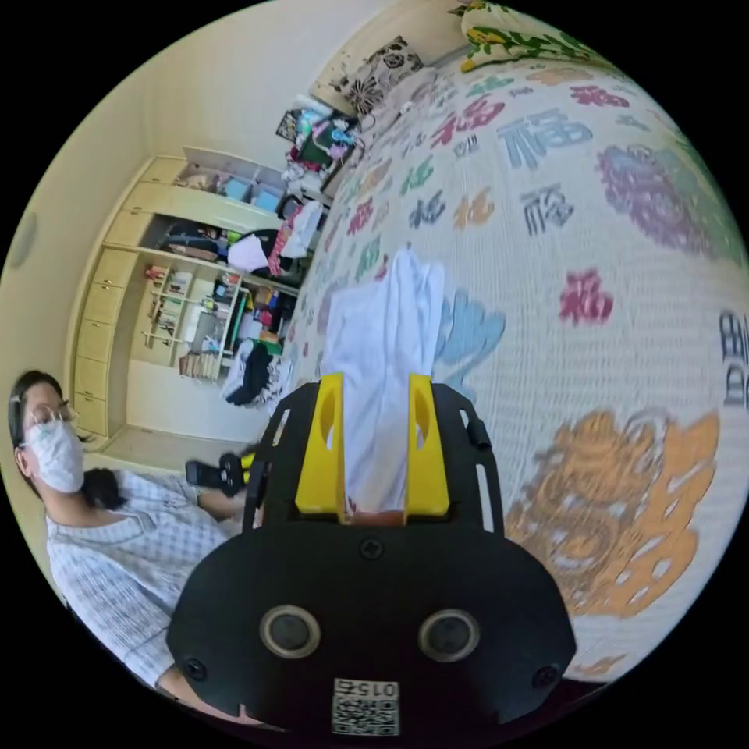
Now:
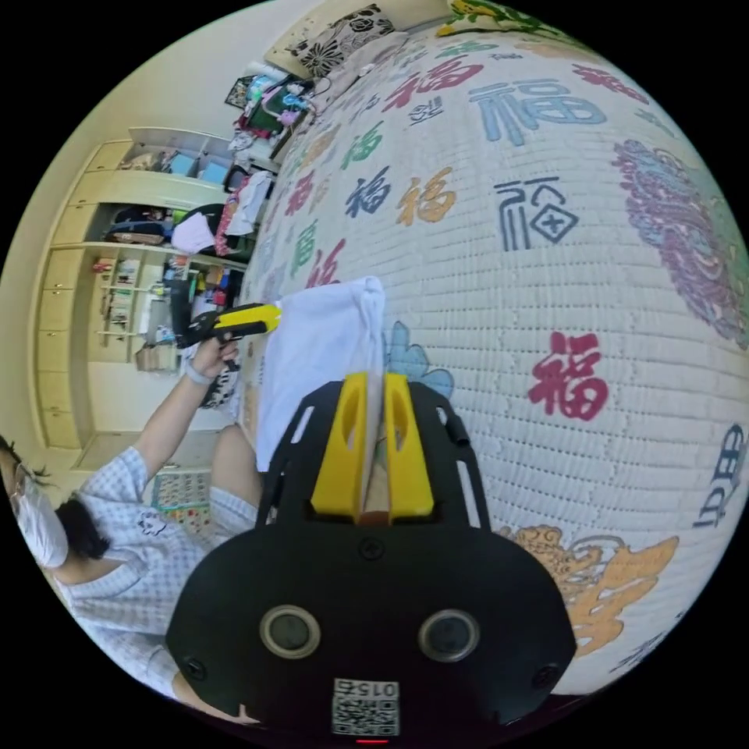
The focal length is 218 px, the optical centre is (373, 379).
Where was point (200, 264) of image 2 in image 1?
[251, 283]
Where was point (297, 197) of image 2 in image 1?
[358, 220]
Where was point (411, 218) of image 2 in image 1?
[464, 224]
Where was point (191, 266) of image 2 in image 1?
[242, 285]
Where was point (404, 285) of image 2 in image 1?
[462, 267]
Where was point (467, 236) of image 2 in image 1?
[504, 231]
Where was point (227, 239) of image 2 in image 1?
[281, 260]
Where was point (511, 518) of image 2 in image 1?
[567, 419]
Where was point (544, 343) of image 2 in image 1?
[563, 284]
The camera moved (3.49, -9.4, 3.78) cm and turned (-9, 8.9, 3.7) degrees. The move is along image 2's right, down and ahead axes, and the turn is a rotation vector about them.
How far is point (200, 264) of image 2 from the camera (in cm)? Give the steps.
In image 1: (251, 283)
Lens distortion: too large to triangulate
Depth by eye ≈ 176.7 cm
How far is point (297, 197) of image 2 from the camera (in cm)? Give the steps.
In image 1: (358, 220)
Lens distortion: too large to triangulate
Depth by eye ≈ 44.0 cm
